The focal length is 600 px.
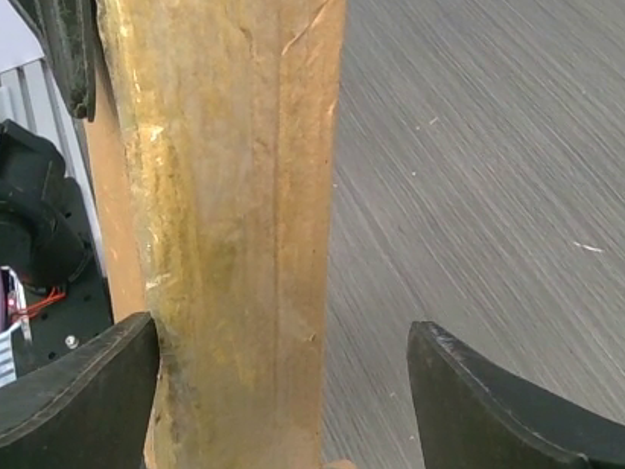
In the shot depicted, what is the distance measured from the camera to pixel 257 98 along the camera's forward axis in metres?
0.127

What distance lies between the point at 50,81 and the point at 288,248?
25.39 inches

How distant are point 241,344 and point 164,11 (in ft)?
0.263

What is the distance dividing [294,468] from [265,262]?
0.237 ft

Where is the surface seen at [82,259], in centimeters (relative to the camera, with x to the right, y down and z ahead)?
(-19.8, 2.2, 50.5)

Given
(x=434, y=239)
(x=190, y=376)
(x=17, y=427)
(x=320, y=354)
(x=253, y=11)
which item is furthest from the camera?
(x=434, y=239)

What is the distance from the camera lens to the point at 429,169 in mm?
552

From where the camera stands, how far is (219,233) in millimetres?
135

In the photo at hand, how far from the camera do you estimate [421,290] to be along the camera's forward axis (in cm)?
48.6

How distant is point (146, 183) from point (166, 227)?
0.011m

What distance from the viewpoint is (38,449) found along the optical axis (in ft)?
0.254

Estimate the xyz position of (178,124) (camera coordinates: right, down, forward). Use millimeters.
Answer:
(-27, -22, 121)

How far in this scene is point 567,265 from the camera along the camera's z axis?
1.581 ft

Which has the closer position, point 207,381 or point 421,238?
point 207,381

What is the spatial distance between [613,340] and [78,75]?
0.428 meters

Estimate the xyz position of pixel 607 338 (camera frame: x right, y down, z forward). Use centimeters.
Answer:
(21.9, 7.8, 44.4)

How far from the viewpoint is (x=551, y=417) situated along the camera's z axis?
0.083 meters

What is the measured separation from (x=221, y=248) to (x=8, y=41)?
0.682 m

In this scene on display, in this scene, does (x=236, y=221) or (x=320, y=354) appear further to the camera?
(x=320, y=354)

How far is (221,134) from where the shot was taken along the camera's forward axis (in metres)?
0.126

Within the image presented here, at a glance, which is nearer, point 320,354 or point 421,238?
point 320,354

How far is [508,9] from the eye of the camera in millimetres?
658

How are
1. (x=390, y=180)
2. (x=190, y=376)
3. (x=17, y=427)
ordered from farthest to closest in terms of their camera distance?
(x=390, y=180) > (x=190, y=376) > (x=17, y=427)
